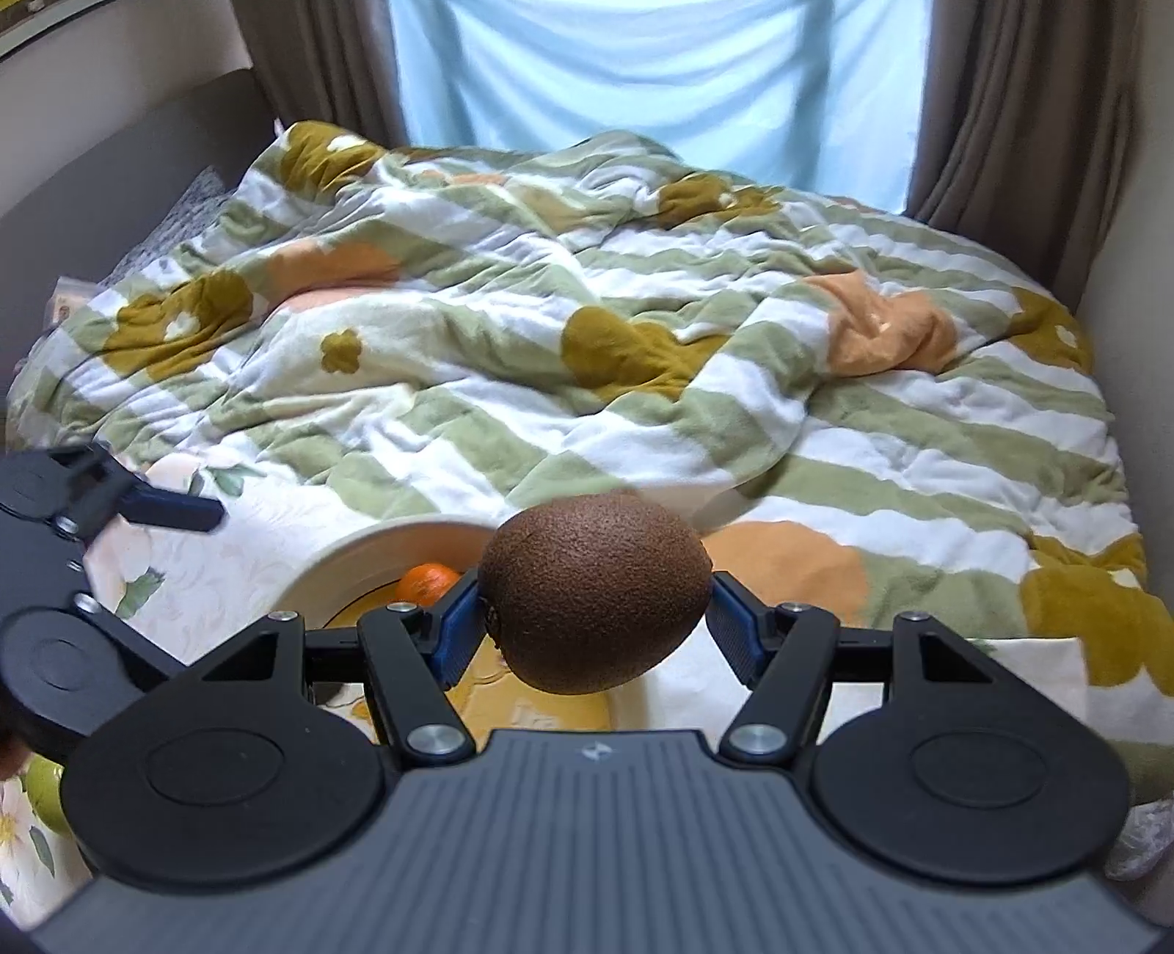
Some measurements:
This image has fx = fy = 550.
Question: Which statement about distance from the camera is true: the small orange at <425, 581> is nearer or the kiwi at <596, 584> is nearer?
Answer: The kiwi is nearer

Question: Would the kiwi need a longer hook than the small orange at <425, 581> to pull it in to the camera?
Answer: No

